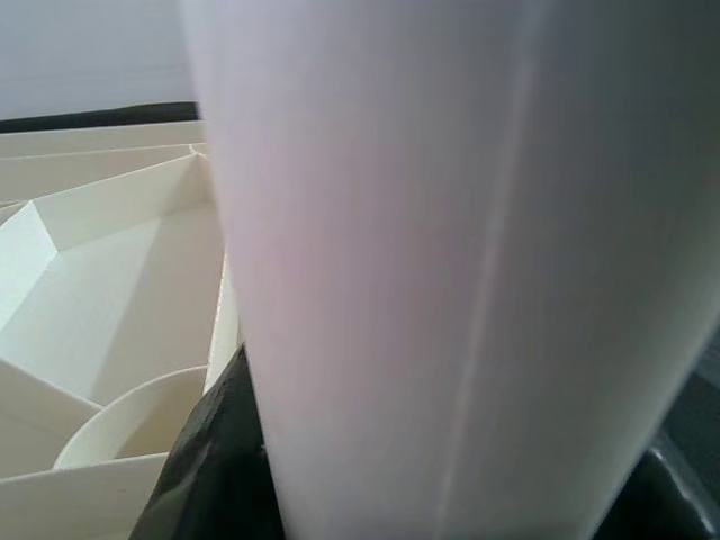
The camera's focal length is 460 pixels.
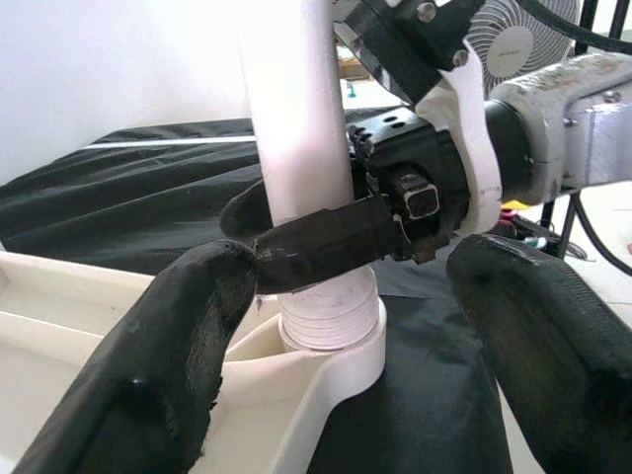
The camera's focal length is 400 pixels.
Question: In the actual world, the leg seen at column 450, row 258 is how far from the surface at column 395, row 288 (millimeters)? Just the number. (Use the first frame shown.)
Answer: 7

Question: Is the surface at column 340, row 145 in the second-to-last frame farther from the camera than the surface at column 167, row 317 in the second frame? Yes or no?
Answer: no

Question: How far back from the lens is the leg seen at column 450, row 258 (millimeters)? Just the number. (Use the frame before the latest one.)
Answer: 45

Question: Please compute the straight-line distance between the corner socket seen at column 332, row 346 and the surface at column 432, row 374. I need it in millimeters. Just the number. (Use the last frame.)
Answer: 66

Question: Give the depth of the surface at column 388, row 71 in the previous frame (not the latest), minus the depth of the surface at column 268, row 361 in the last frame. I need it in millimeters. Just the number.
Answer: -163

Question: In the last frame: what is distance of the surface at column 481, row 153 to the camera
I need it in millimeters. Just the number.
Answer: 146

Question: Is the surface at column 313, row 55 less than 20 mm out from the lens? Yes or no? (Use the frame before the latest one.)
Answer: no

